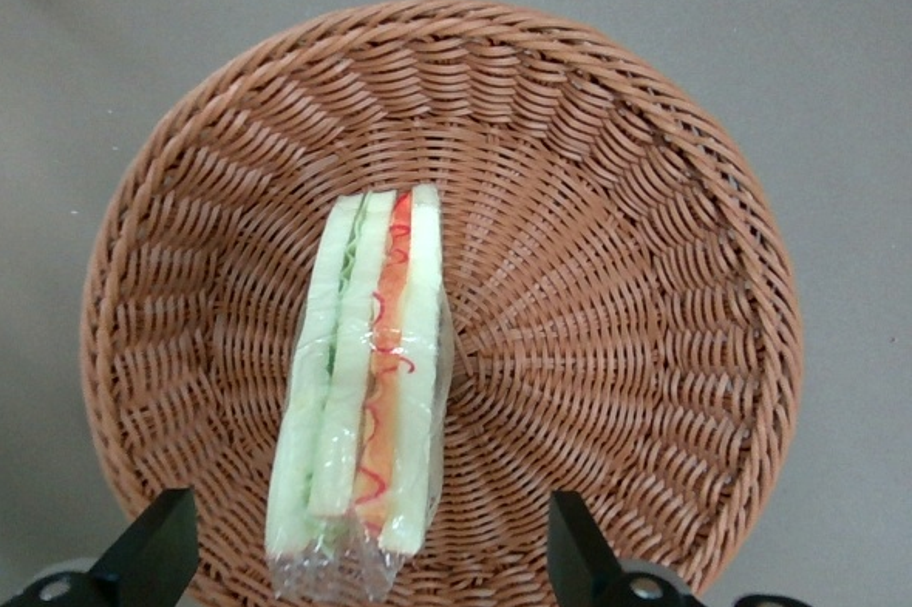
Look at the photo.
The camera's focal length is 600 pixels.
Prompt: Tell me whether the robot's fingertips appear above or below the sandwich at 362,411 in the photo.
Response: Below.

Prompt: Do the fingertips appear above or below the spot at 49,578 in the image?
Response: Above.

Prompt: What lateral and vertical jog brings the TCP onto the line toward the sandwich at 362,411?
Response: 0.3 inches left / 0.5 inches up.

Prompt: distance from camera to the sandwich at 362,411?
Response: Approx. 7.6 inches.

